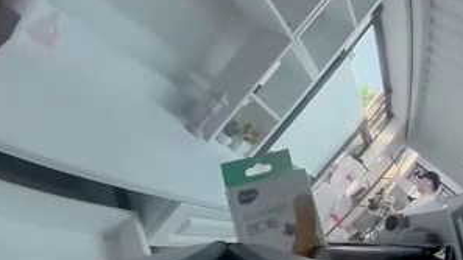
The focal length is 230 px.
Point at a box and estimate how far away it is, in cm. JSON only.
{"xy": [268, 198], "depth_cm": 18.6}
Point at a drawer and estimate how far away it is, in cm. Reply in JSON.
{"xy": [30, 234], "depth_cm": 33.7}
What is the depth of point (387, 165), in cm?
365.1
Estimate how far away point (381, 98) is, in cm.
317.4
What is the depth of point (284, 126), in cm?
213.4
